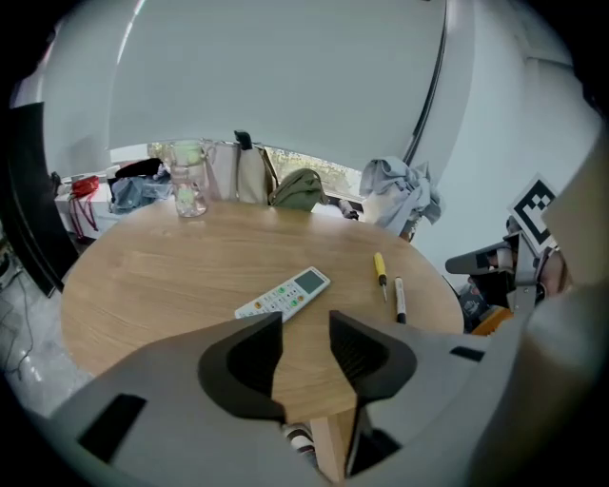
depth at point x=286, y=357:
5.6in
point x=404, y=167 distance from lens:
21.3in
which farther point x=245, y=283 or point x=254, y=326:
point x=245, y=283
